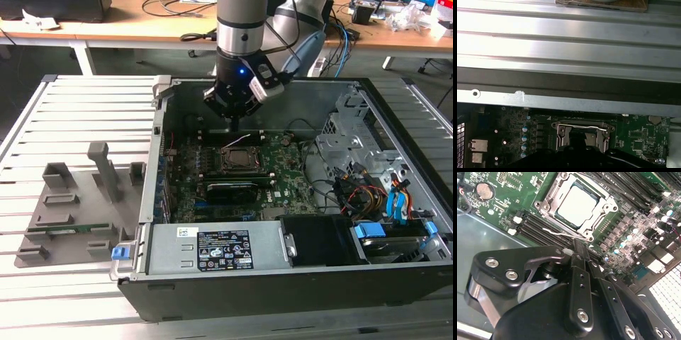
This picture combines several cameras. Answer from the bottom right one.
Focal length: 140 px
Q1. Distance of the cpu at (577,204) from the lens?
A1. 19.0 centimeters.

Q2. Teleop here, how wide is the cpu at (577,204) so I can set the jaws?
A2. 4.5 centimeters.

